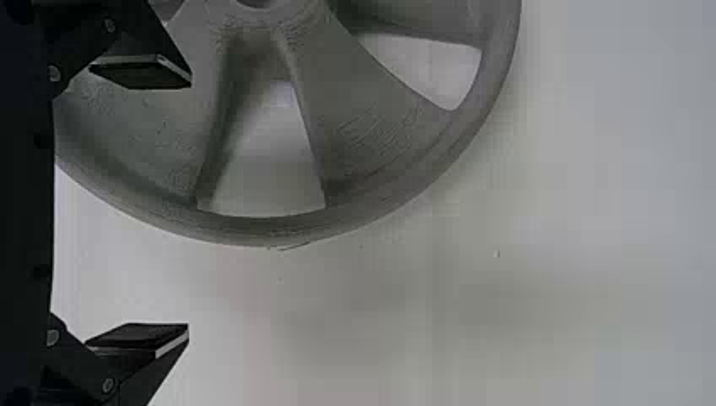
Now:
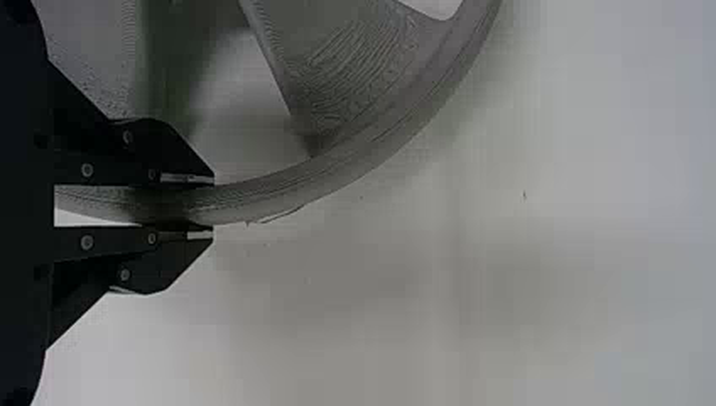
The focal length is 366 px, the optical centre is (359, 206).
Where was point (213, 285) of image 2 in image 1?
[237, 296]
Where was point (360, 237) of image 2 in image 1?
[363, 267]
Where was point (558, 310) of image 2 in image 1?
[525, 343]
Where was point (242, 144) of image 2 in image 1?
[271, 182]
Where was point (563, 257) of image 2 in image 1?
[533, 299]
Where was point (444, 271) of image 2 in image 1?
[432, 302]
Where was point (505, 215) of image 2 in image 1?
[488, 259]
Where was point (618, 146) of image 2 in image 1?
[590, 207]
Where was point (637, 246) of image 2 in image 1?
[598, 294]
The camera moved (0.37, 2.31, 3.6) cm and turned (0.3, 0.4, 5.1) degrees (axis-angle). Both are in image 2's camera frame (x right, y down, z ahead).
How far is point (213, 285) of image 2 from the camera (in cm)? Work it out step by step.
In image 1: (237, 296)
Lens distortion: small
Without the rotation = (237, 296) rotated by (-0.3, -0.4, -5.1) degrees = (243, 309)
Shift in x = 243 − 213 = 30 px
Pixels from centre = 243 − 359 = -116 px
Depth = (focal length × move right − pixels from centre × move ahead) ÷ shift = (366 × 0.37 − (-116) × 3.6) ÷ 30 = (135.42 − (-417.6)) ÷ 30 = 553.02 ÷ 30 = 18.4 cm
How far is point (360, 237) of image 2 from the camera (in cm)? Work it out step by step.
In image 1: (363, 267)
Lens distortion: small
Without the rotation = (363, 267) rotated by (-0.3, -0.4, -5.1) degrees = (366, 268)
Shift in y = 268 − 237 = 31 px
Pixels from centre = 268 − 206 = 62 px
Depth = (focal length × move down − pixels from centre × move ahead) ÷ shift = (366 × 2.31 − 62 × 3.6) ÷ 31 = (845.46 − 223.2) ÷ 31 = 622.26 ÷ 31 = 20.1 cm
